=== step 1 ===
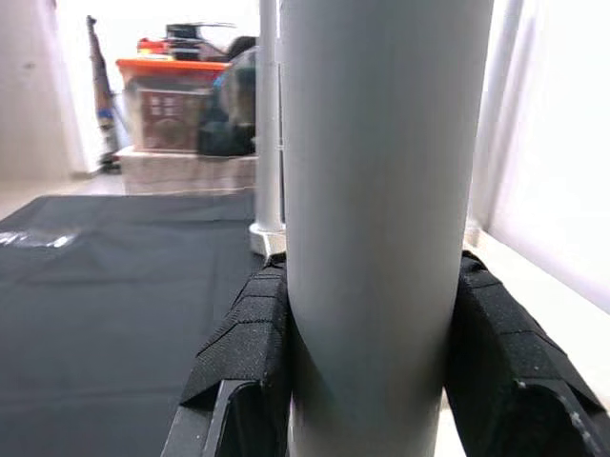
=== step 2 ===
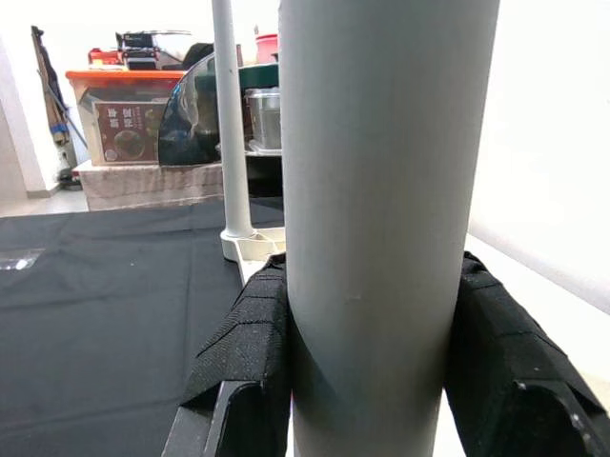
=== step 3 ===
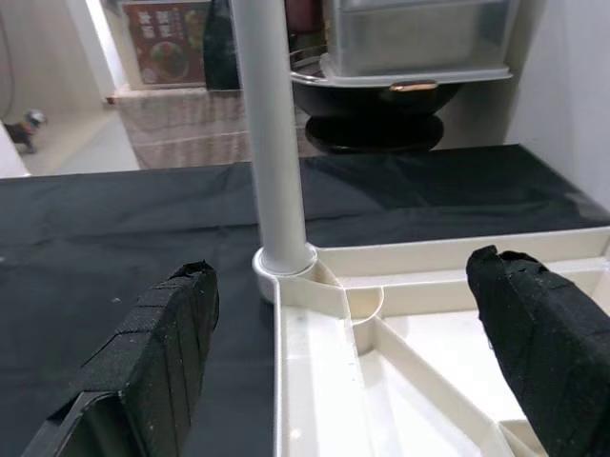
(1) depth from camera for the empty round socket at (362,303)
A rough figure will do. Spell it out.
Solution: thirty centimetres
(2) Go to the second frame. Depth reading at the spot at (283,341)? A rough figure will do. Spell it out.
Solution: seven centimetres
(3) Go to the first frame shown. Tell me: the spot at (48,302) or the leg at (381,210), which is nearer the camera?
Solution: the leg at (381,210)
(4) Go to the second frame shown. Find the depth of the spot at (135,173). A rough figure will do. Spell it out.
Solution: one hundred twenty-two centimetres
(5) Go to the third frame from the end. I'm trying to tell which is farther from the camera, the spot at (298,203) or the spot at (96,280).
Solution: the spot at (96,280)
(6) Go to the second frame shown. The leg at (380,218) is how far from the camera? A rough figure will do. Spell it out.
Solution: six centimetres
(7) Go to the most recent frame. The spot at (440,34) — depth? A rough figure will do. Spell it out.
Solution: fifty-eight centimetres
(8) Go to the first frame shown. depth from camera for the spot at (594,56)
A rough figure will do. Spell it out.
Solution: forty-eight centimetres
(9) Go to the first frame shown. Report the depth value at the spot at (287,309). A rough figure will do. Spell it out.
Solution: eight centimetres
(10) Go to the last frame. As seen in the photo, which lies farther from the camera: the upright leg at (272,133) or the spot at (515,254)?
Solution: the upright leg at (272,133)
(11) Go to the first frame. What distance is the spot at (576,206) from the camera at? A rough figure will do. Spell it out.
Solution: forty-nine centimetres
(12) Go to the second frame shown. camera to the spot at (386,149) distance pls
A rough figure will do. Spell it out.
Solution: six centimetres
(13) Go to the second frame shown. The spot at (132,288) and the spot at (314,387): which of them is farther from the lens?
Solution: the spot at (132,288)
